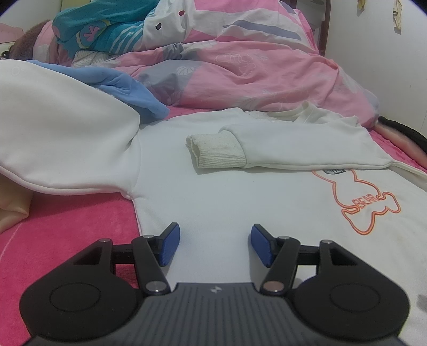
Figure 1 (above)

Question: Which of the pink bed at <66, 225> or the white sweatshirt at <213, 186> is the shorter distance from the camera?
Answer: the pink bed

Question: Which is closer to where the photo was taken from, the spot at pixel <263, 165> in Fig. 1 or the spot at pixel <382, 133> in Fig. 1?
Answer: the spot at pixel <263, 165> in Fig. 1

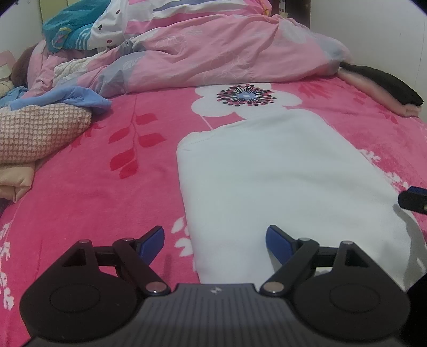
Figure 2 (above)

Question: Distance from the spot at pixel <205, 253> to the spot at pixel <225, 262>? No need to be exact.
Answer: 20 millimetres

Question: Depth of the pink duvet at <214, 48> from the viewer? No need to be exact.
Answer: 466 millimetres

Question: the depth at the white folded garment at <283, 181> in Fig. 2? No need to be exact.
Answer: 189 millimetres

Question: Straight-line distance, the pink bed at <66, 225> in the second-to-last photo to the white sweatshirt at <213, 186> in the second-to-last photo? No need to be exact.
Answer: 151 millimetres

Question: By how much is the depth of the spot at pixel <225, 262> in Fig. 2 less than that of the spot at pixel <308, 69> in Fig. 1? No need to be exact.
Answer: 314 millimetres

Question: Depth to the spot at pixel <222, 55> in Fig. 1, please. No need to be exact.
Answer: 461 millimetres

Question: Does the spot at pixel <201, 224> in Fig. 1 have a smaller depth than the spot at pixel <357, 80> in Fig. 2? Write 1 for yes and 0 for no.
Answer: 1

